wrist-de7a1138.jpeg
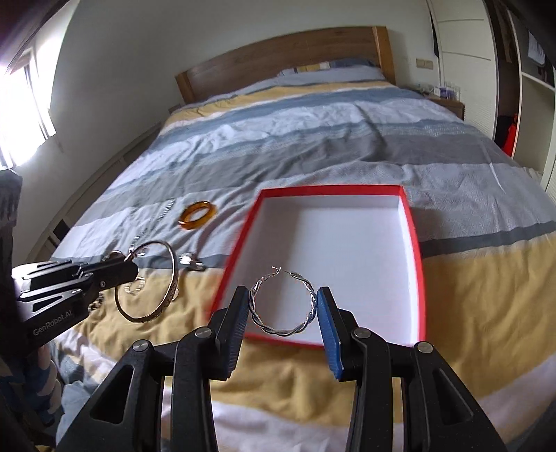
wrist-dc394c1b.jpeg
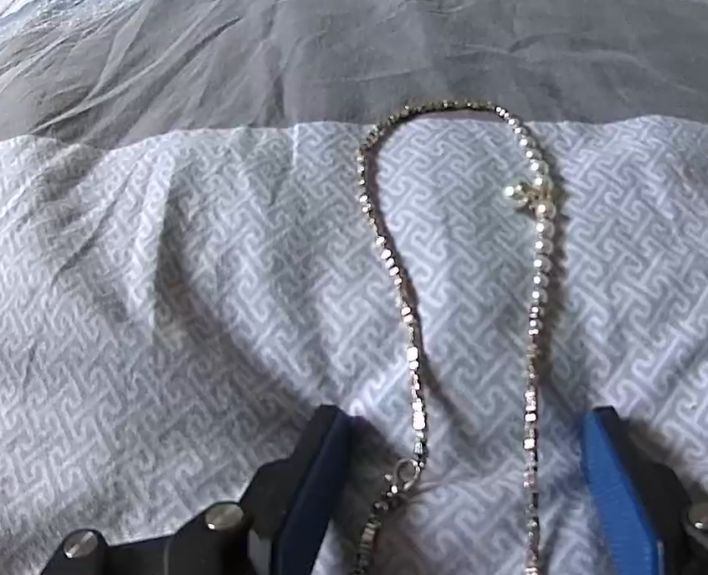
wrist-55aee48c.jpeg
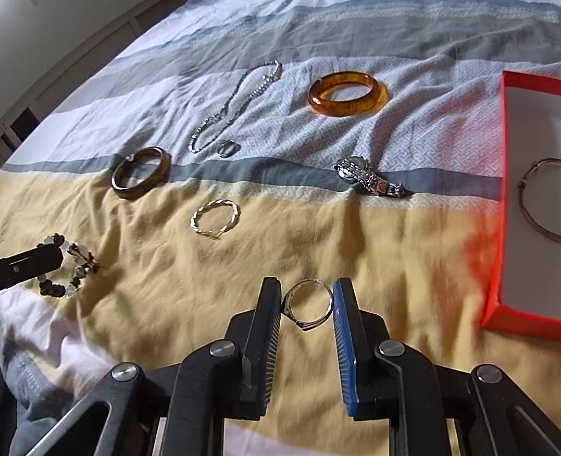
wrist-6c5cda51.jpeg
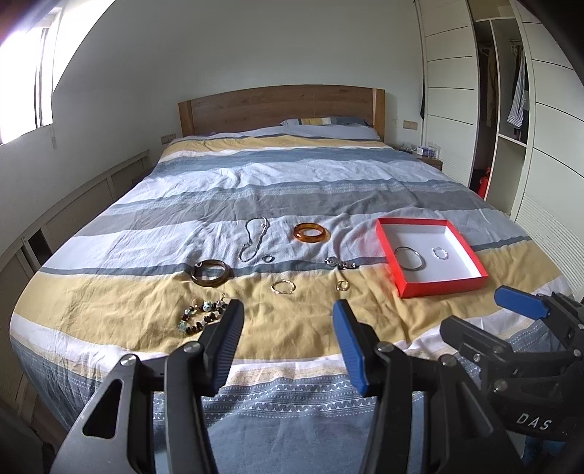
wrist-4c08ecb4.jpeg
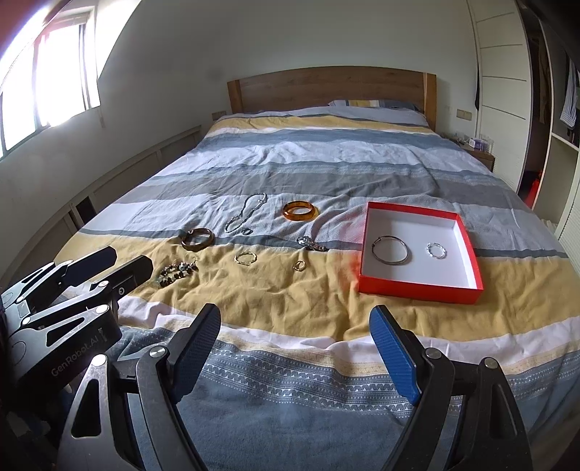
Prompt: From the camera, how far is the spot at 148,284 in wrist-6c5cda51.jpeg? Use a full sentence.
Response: Along the camera's viewing axis, the spot at 148,284 in wrist-6c5cda51.jpeg is 38.2 cm out.

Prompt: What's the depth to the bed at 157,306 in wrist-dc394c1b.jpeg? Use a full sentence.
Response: From the lens, the bed at 157,306 in wrist-dc394c1b.jpeg is about 12.4 cm away.

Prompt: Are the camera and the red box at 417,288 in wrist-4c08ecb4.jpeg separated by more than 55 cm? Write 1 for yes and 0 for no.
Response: 0

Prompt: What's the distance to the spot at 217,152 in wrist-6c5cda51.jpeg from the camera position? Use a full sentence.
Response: Relative to the camera, the spot at 217,152 in wrist-6c5cda51.jpeg sits at a depth of 135.3 cm.

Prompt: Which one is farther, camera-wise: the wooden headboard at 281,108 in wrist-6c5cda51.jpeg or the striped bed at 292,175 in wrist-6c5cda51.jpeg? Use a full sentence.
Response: Between the wooden headboard at 281,108 in wrist-6c5cda51.jpeg and the striped bed at 292,175 in wrist-6c5cda51.jpeg, the one lying at greater depth is the wooden headboard.

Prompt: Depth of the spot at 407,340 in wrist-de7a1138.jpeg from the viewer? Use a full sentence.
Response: The estimated depth of the spot at 407,340 in wrist-de7a1138.jpeg from the camera is 16.5 cm.

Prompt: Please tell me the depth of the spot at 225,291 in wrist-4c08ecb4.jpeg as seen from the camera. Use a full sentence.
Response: Looking through the camera, the spot at 225,291 in wrist-4c08ecb4.jpeg is about 32.9 cm away.

